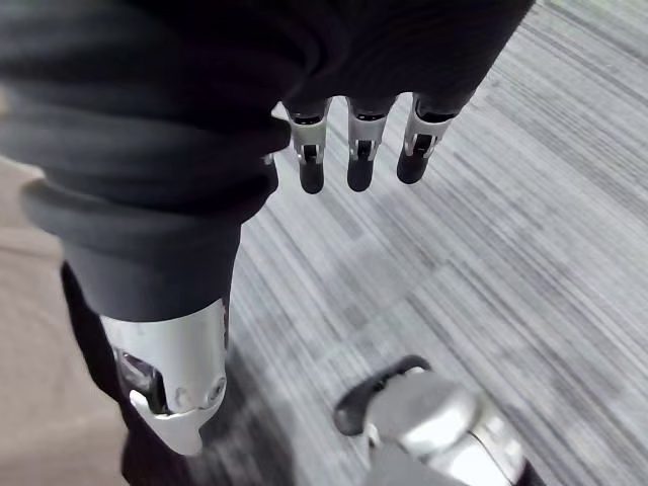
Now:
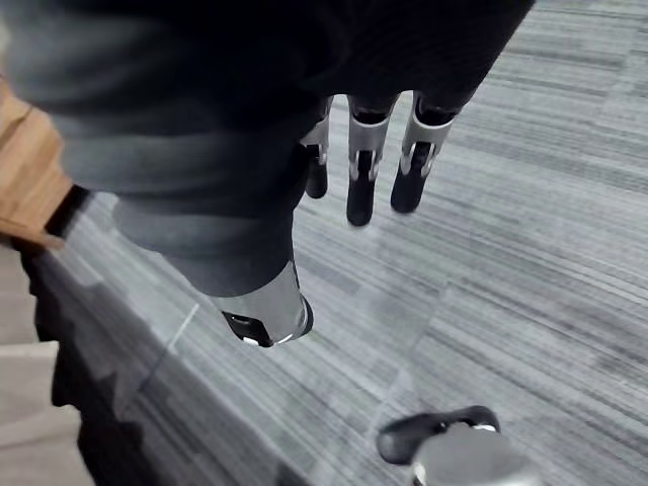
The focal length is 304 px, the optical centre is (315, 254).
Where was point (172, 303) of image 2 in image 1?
hidden
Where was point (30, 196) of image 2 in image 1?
hidden
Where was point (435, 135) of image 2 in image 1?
on the gripper
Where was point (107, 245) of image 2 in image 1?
hidden
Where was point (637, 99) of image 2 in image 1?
out of view
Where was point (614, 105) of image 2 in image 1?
out of view
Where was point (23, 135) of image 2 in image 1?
out of view
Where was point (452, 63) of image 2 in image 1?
on the gripper
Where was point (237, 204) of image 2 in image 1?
on the gripper
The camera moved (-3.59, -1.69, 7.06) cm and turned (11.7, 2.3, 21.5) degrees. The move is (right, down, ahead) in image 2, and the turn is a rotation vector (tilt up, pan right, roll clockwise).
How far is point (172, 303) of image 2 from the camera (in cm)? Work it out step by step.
Same point in image 1: hidden, so can't triangulate
Depth ≈ 78.9 cm
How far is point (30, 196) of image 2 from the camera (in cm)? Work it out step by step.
Same point in image 1: hidden, so can't triangulate
Depth ≈ 91.2 cm
